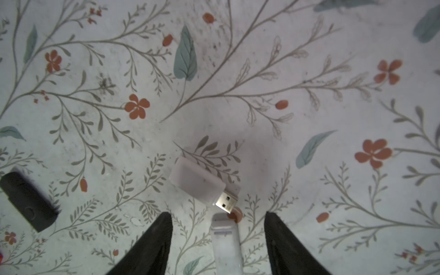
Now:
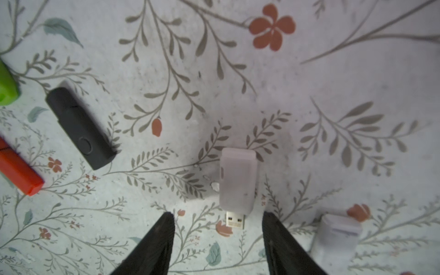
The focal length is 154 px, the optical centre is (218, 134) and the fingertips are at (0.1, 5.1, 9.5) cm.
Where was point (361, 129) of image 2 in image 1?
[209, 153]
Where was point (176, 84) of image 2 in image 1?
[90, 151]
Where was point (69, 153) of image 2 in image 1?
[21, 224]
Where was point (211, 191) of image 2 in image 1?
[132, 226]
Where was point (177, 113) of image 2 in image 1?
[95, 171]
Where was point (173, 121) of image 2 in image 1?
[93, 178]
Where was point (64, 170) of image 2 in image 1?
[18, 240]
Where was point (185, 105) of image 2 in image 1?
[99, 164]
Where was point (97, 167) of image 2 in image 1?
[41, 229]
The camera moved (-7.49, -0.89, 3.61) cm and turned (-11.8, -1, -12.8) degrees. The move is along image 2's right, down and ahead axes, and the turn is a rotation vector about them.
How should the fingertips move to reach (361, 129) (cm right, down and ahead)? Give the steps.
In image 1: (209, 153)
Lens distortion: small
Without the rotation = (209, 153) rotated by (11.8, 1, 12.8) degrees = (211, 119)
Shift in x = 211 - 361 = -150 px
Pixels from centre = 211 - 218 = -7 px
Depth = (focal length * move right - pixels from centre * move ahead) / shift = (154 * (-7.49) - (-7) * 3.61) / (-150) = (-1153.46 - (-25.27)) / (-150) = -1128.19 / (-150) = 7.5 cm
Right of the camera = (x - centre x) * depth / focal length = (361 - 218) * 7.5 / 154 = 7.0 cm
Down from the camera = (y - centre y) * depth / focal length = (129 - 134) * 7.5 / 154 = -0.2 cm
Offset = (right, down, depth) - fingertips = (7.0, -0.2, 7.5) - (0.1, 5.1, 9.5) = (6.9, -5.3, -2.0) cm
Would the fingertips close on that exact spot? no
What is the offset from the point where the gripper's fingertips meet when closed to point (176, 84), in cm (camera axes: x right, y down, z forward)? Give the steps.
In image 1: (90, 151)
Lens distortion: small
Without the rotation = (90, 151) rotated by (11.8, 1, 12.8) degrees = (95, 91)
Shift in x = 95 - 176 = -81 px
Pixels from centre = 95 - 218 = -123 px
Depth = (focal length * move right - pixels from centre * move ahead) / shift = (154 * (-7.49) - (-123) * 3.61) / (-81) = (-1153.46 - (-444.03)) / (-81) = -709.43 / (-81) = 8.8 cm
Right of the camera ~ -2.4 cm
Down from the camera ~ -2.6 cm
Offset = (right, down, depth) - fingertips = (-2.4, -2.6, 8.8) - (0.1, 5.1, 9.5) = (-2.5, -7.7, -0.7) cm
Would the fingertips close on that exact spot? no
